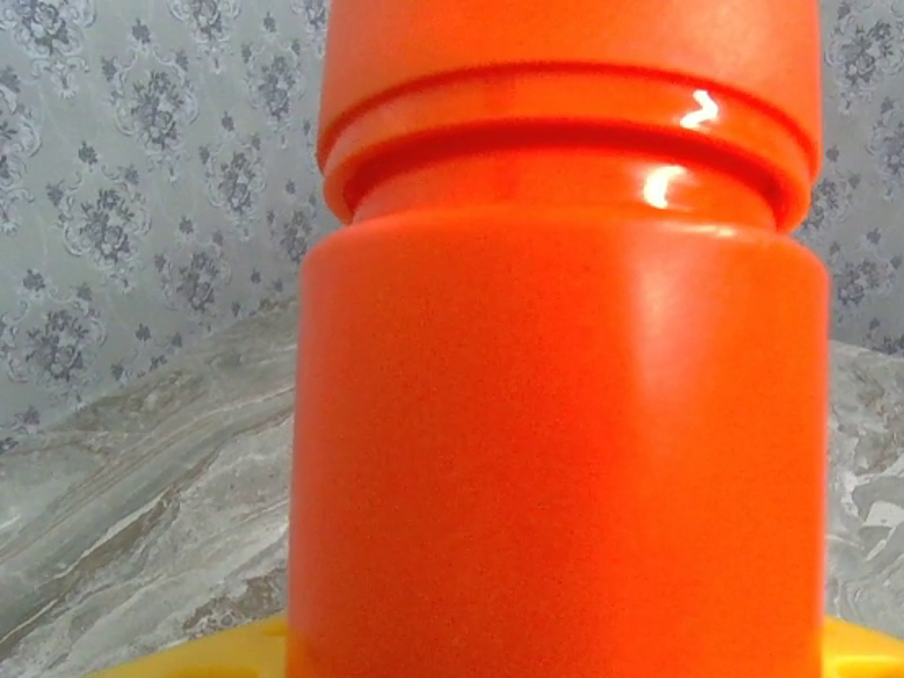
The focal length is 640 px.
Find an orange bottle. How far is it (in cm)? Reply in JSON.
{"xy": [558, 507], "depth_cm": 4.5}
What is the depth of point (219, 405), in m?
0.436
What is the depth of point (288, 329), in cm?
52.6
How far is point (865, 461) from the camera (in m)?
0.444
